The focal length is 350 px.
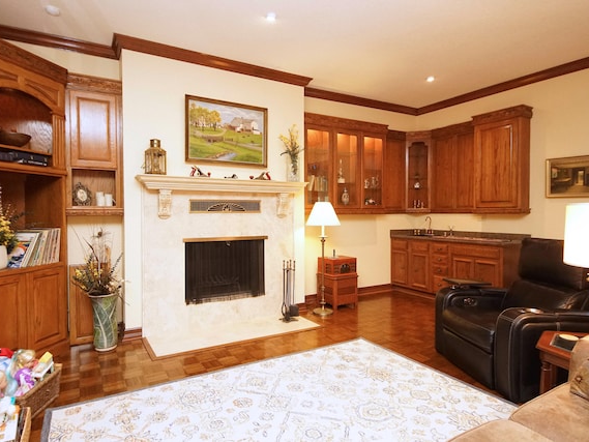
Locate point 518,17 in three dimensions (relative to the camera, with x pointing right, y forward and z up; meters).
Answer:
(1.99, 3.15, 1.82)

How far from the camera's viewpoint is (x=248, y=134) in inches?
161

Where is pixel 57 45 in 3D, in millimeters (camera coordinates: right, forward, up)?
(-2339, 3321, 1736)

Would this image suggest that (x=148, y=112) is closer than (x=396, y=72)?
Yes

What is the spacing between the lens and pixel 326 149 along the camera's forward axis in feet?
16.1

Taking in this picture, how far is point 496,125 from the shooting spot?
4.65 meters

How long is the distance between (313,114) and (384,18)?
69.1 inches

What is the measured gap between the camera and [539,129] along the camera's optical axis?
14.7 ft

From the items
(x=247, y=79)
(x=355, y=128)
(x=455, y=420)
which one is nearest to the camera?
(x=455, y=420)

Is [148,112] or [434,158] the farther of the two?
[434,158]

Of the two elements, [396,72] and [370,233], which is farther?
[370,233]

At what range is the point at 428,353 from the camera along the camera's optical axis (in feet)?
10.5

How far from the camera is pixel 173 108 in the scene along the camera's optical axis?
11.9ft

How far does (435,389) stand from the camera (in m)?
2.52

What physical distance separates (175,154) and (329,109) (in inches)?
98.0

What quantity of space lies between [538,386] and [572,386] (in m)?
0.94

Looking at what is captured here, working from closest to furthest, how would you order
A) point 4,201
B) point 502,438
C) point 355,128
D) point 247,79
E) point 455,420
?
1. point 502,438
2. point 455,420
3. point 4,201
4. point 247,79
5. point 355,128

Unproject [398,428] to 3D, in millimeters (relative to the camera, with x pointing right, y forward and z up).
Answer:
(611, 2066, -1225)

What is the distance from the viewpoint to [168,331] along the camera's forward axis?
3.59 m

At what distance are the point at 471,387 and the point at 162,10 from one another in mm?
3896

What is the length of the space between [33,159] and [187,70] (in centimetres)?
175

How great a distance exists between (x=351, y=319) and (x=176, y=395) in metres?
2.39

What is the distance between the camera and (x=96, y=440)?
1898 mm
